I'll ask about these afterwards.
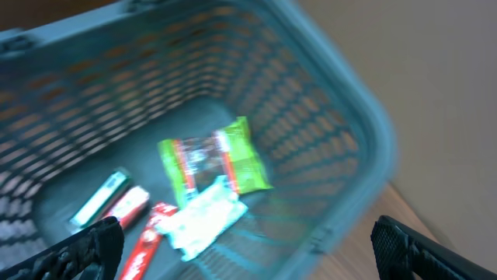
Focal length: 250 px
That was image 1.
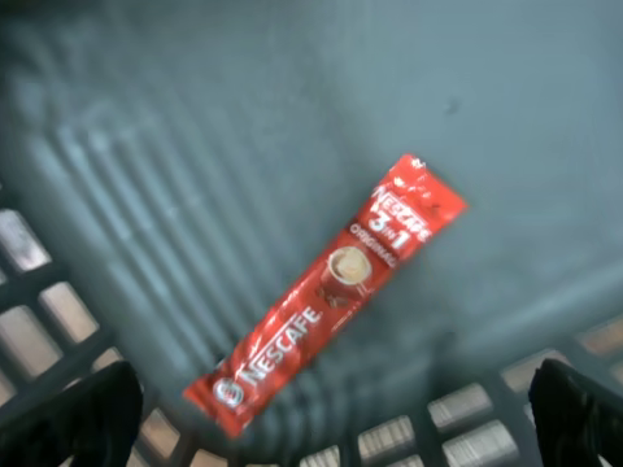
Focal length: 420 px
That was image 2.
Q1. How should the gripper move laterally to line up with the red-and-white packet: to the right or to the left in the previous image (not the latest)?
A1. Left.

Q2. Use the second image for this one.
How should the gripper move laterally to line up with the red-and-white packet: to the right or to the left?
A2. Right.

